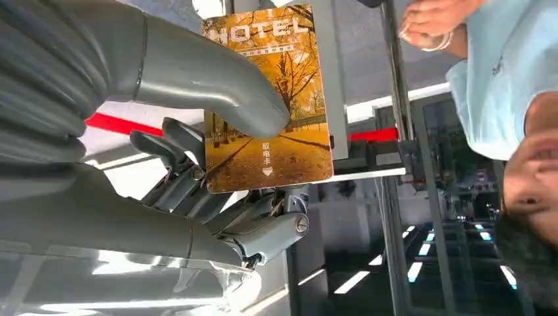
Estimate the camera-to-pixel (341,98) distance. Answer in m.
0.959 metres or so.
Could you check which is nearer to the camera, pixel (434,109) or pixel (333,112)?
Pixel (333,112) is closer.
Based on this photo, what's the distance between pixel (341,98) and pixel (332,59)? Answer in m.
Roughly 0.158 metres.
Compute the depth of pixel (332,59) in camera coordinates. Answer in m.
About 1.007 metres from the camera.
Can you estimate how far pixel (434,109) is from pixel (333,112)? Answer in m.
My estimate is 2.917 metres.
